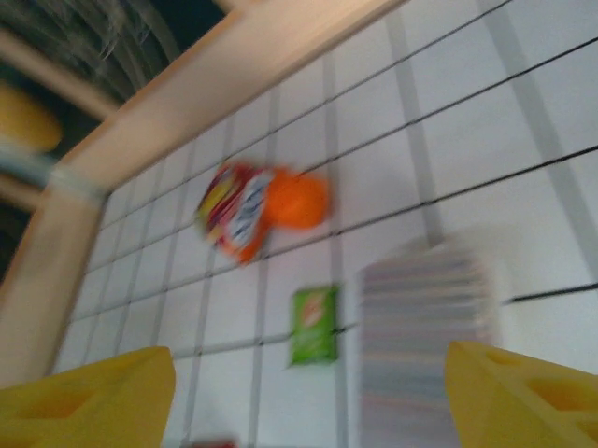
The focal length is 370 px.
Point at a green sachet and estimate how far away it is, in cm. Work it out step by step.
Location: (314, 303)
Opposite edges: (313, 362), (314, 288)
Span in the image = √((314 − 313)² + (362 − 288)²) = 74 px
Physical span ≈ 6.8 cm
Distance = focal length × physical span ÷ span in the image = 370 × 6.8 ÷ 74 = 34.0 cm
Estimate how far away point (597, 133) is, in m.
0.268
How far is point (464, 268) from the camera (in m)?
0.233
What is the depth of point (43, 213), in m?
0.808
